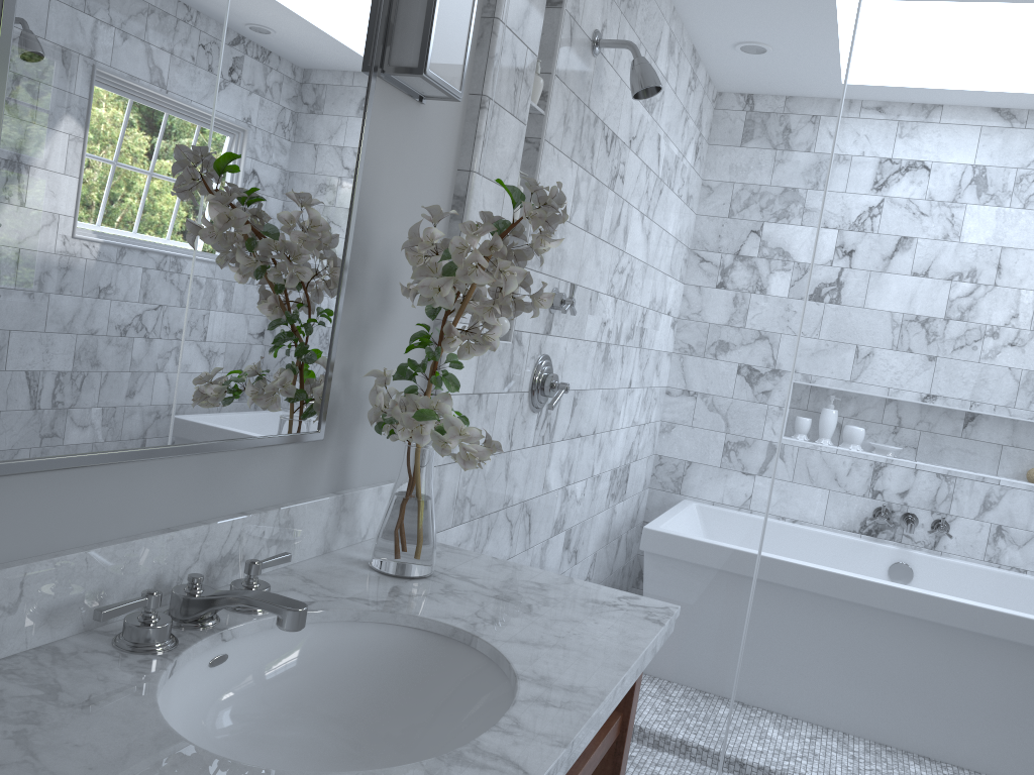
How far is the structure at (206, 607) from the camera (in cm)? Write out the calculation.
Opposite edges: (114, 643), (305, 603)
True size ≈ 27.0 cm
Apparent size = sqrt((305 - 114)^2 + (643 - 603)^2) = 195 px
Focal length ≈ 900 px
Distance = focal length * true size / apparent size = 900 * 27.0 / 195 = 124.6 cm
